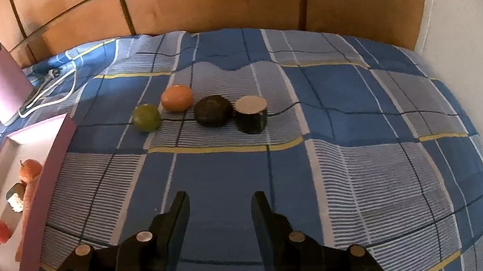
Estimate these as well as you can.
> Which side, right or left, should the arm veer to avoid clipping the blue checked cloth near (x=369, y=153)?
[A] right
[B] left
[B]
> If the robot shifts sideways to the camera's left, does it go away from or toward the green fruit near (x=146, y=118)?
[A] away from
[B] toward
[B]
